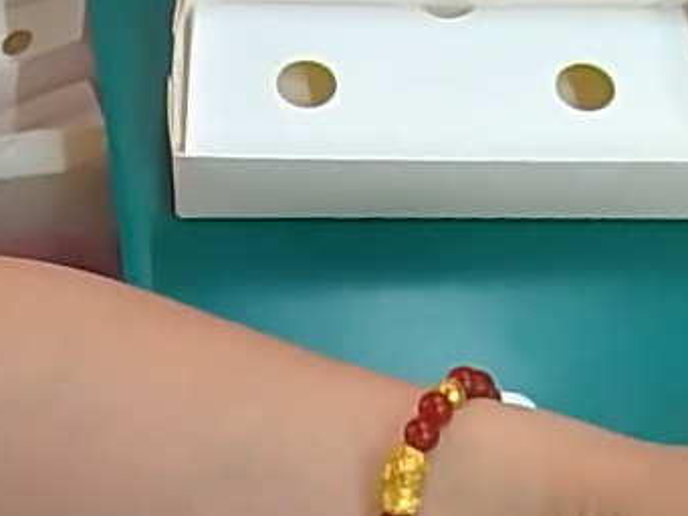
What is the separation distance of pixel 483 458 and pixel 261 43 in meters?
0.197

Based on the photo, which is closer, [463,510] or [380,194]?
[463,510]

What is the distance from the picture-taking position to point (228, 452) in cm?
27.5

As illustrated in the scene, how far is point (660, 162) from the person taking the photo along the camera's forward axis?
357mm

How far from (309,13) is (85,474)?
0.185 meters

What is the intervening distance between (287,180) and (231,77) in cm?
5.4

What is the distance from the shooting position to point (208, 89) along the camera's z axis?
393 mm

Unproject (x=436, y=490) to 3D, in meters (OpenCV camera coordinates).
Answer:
(0.020, 0.051, 0.252)

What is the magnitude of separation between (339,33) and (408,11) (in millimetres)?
26

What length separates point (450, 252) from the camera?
40.2 centimetres

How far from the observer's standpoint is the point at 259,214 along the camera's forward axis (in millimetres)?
381

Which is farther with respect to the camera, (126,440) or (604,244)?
(604,244)

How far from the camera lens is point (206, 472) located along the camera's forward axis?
0.920ft

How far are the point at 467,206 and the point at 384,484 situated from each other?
0.149 metres

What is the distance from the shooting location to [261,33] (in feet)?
1.310

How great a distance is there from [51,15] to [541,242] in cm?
38.8

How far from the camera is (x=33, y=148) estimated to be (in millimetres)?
485

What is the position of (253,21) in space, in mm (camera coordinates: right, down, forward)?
(-32, -83, 401)

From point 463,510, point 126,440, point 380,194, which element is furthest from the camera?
point 380,194

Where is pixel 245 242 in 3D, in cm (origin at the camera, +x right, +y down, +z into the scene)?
(-3.4, -0.5, 39.4)

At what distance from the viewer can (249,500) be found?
0.915ft

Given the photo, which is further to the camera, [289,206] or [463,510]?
[289,206]

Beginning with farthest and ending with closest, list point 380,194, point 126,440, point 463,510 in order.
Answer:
point 380,194, point 126,440, point 463,510
